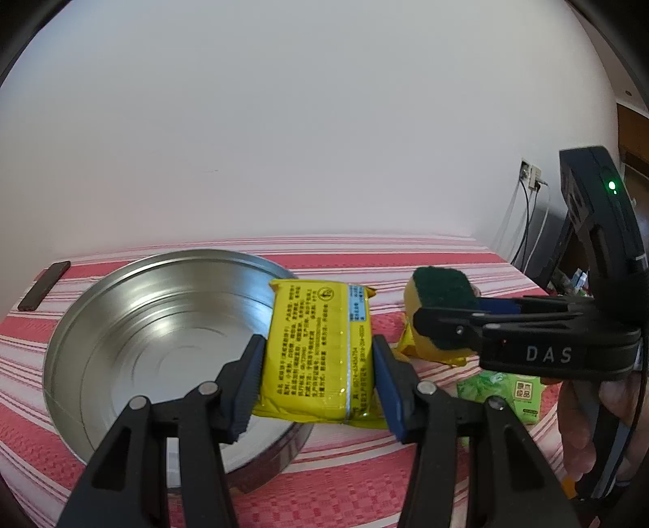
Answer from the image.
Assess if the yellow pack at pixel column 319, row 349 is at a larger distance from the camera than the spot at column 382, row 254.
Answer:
No.
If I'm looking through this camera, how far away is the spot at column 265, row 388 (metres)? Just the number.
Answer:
0.099
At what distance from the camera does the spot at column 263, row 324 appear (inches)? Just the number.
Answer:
10.6
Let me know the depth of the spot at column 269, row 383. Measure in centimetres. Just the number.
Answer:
10.0
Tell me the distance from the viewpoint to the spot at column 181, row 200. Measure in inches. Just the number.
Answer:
16.1
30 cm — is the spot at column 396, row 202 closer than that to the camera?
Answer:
No.
